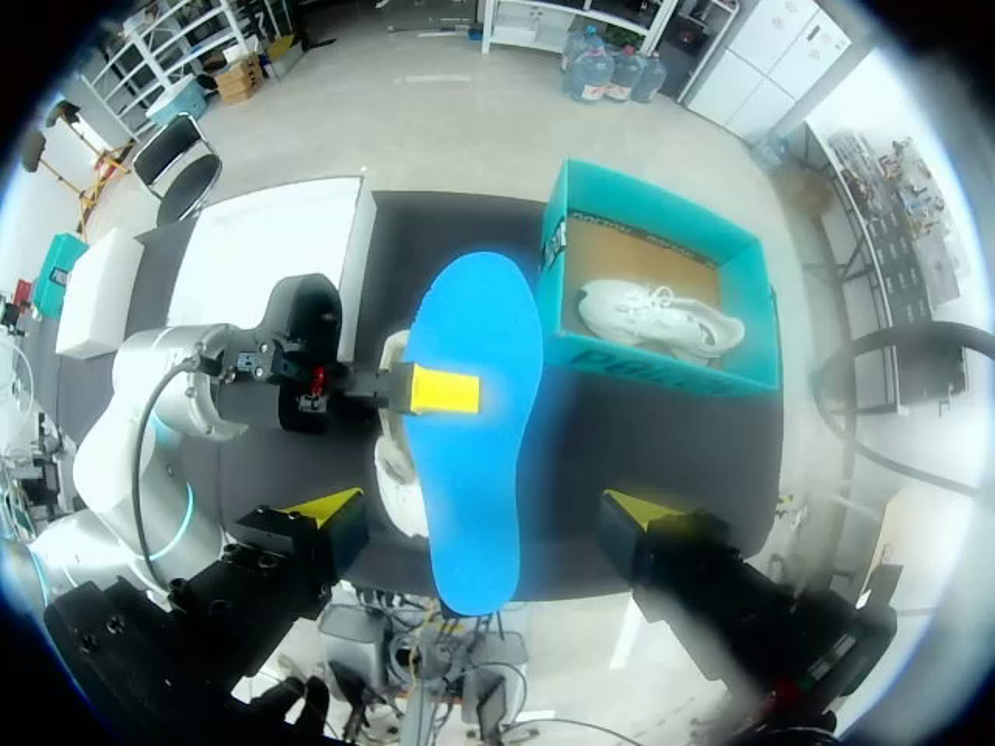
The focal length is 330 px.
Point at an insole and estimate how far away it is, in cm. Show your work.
Position in the image: (474, 327)
Endpoints: (408, 433), (523, 433)
Apparent size = 523 - 408 = 115 px
True size ≈ 6.9 cm
Depth = focal length * true size / apparent size = 330 * 6.9 / 115 = 19.8 cm
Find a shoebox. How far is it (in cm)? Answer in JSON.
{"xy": [655, 294], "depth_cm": 42.7}
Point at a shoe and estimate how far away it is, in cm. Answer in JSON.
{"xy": [624, 311], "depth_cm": 44.5}
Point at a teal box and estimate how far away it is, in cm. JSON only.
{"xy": [588, 190], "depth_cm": 45.6}
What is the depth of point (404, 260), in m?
0.519
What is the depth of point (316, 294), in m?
0.209
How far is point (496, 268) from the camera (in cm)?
22.5
